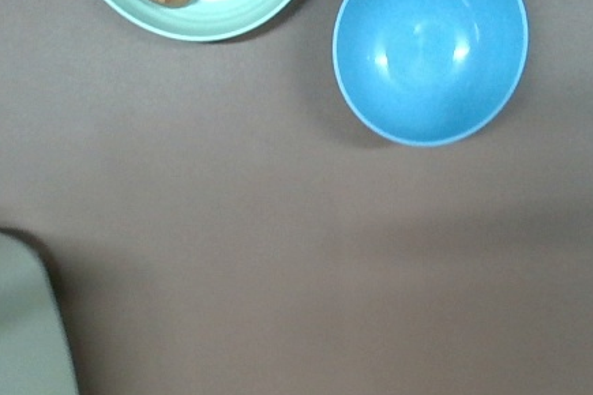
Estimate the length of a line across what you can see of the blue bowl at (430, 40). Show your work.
True size ≈ 13.7 cm
Edge pixels: (333, 43), (528, 43)
Size in pixels = 528 - 333 = 195 px
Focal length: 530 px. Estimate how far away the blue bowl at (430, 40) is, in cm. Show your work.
Depth = focal length * true size / size in pixels = 530 * 13.7 / 195 = 37.2 cm
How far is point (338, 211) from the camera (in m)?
0.469
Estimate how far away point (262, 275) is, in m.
0.493
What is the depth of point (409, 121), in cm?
40.9
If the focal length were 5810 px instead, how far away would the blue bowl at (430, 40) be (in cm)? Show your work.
Depth = focal length * true size / size in pixels = 5810 * 13.7 / 195 = 408.2 cm
